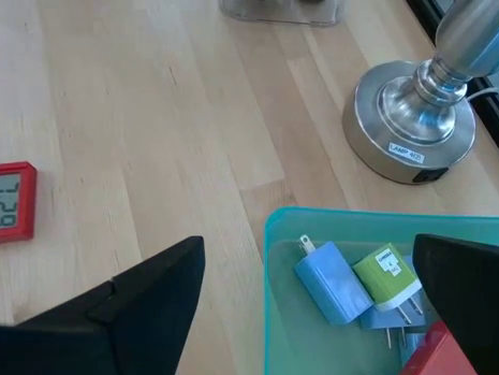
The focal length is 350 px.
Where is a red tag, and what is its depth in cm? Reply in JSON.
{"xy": [5, 201], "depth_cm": 27.4}
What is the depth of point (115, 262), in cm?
28.0
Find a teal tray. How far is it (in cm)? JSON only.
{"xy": [294, 231], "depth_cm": 29.0}
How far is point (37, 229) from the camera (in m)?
0.281
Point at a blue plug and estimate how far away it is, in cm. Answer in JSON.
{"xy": [327, 282], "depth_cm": 25.4}
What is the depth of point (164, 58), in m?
0.364
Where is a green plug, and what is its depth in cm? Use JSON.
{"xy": [390, 274], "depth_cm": 24.6}
